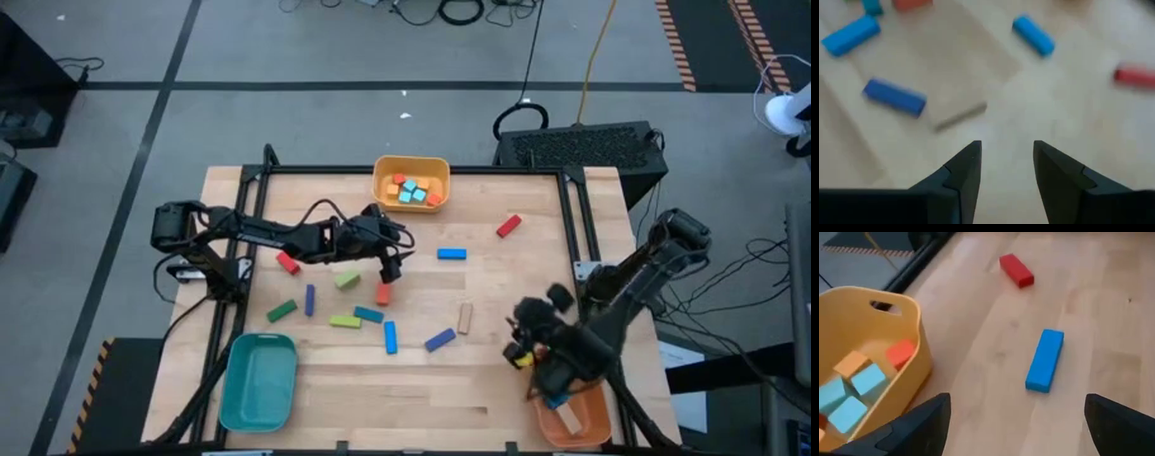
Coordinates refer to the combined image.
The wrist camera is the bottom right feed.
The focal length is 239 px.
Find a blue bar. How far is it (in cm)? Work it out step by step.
Location: (1044, 359)
Edges: (1033, 357), (1057, 364)
Size in the image = sqrt((1057 - 1033)^2 + (364 - 357)^2) = 25 px
Physical size ≈ 2.6 cm
Depth = focal length * physical size / size in the image = 239 * 2.6 / 25 = 24.9 cm
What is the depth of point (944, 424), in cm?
9.6
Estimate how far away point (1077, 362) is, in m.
0.26
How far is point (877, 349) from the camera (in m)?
0.31
